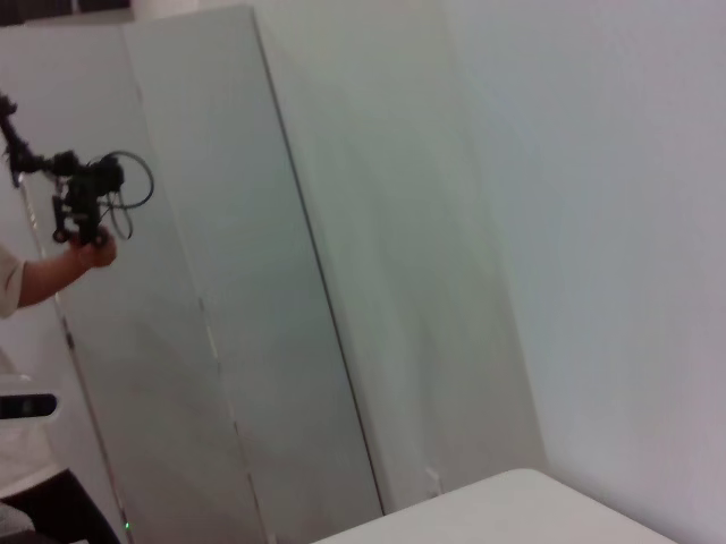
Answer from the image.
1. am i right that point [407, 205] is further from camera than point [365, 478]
No.
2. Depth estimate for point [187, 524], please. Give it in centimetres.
Roughly 182 cm.
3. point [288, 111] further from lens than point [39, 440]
Yes.
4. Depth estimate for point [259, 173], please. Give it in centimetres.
Roughly 178 cm.
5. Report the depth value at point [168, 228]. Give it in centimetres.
Roughly 175 cm.
